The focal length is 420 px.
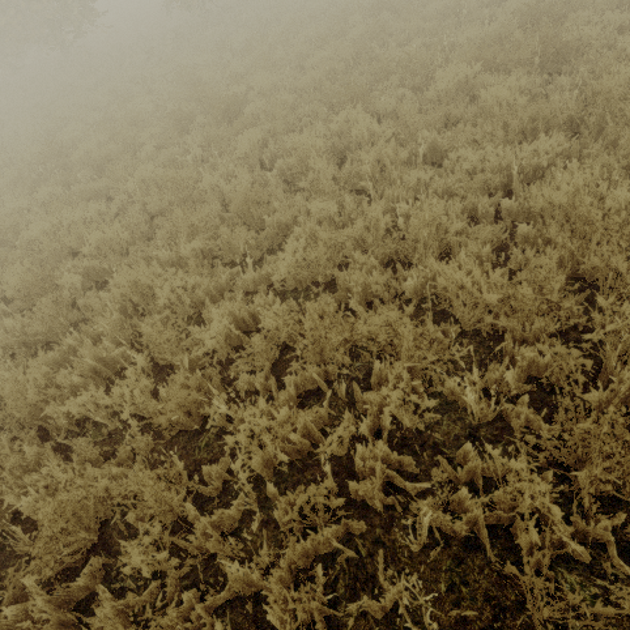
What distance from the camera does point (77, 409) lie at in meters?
3.77

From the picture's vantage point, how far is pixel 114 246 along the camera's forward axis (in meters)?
5.58

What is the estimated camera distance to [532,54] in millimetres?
6663

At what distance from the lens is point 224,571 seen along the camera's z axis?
2980 millimetres

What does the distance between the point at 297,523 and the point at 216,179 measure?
521cm

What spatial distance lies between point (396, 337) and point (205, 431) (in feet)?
6.16

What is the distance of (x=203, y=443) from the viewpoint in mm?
3680

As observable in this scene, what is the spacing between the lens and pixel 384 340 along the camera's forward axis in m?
3.70

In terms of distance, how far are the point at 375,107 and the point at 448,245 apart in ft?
11.8

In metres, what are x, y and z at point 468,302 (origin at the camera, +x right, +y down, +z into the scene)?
(1.25, -0.12, 3.59)

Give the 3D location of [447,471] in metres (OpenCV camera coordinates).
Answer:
(0.89, 1.05, 3.04)

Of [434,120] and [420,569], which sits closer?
[420,569]

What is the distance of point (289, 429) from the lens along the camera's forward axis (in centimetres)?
331

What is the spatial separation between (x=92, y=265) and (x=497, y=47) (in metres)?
7.05

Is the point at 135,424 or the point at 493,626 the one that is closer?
the point at 493,626

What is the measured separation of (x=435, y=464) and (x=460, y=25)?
10117 mm

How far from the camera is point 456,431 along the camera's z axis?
3.31m

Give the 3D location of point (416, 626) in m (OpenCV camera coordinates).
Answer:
(0.56, 1.77, 2.61)

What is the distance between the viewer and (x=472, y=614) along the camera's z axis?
260 cm

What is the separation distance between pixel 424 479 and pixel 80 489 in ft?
8.16

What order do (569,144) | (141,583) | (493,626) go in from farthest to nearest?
(569,144) → (141,583) → (493,626)

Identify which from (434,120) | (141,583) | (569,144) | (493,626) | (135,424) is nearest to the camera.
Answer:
(493,626)

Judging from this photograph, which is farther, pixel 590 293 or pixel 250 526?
pixel 590 293
